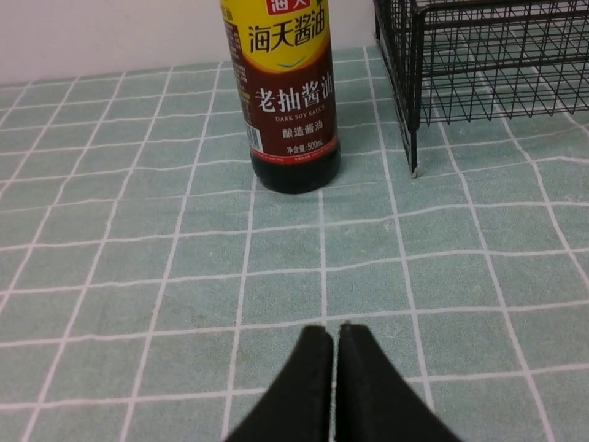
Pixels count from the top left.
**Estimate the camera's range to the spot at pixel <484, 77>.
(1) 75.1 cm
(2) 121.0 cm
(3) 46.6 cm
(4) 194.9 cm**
3

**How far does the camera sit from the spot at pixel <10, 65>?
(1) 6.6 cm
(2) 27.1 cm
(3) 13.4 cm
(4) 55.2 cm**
4

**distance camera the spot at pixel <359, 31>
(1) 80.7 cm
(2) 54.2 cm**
2

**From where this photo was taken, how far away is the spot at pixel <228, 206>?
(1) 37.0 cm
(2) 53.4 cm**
1

